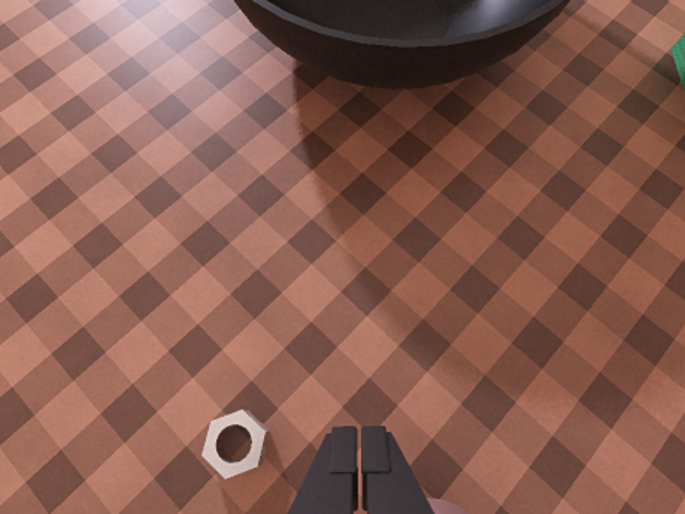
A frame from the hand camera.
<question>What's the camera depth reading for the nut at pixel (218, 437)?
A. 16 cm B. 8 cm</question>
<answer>A. 16 cm</answer>
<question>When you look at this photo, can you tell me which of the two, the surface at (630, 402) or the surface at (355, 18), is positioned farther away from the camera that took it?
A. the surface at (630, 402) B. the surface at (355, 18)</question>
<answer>B. the surface at (355, 18)</answer>
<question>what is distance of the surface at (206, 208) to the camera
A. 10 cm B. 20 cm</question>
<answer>B. 20 cm</answer>
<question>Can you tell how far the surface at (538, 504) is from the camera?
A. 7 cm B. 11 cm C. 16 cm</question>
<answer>C. 16 cm</answer>
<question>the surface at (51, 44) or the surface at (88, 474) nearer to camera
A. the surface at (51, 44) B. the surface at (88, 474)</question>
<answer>B. the surface at (88, 474)</answer>
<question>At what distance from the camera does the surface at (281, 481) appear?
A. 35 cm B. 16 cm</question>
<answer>B. 16 cm</answer>
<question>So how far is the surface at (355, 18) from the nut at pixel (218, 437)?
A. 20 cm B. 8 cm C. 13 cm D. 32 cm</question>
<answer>A. 20 cm</answer>
